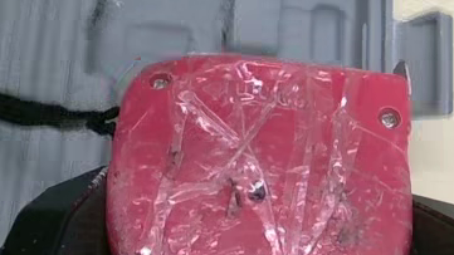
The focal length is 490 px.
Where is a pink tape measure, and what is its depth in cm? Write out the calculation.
Pixel: (260, 206)
Edges: (106, 201), (410, 225)
Apparent size = √((410 − 106)² + (225 − 201)²) = 305 px
Real size ≈ 5.6 cm
Distance = focal length × real size ÷ apparent size = 490 × 5.6 ÷ 305 = 9.0 cm
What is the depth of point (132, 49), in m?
0.177
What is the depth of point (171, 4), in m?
0.183
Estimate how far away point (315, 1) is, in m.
0.193
